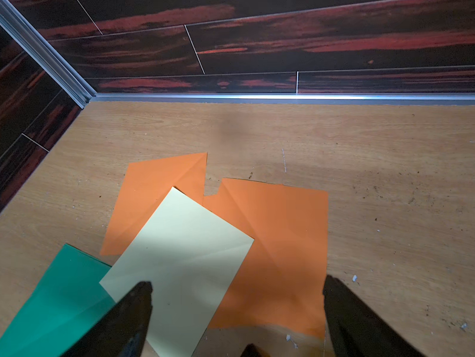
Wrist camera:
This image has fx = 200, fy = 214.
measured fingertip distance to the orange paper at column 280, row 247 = 8.9 in
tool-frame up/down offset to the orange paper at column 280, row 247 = 5.4 in down
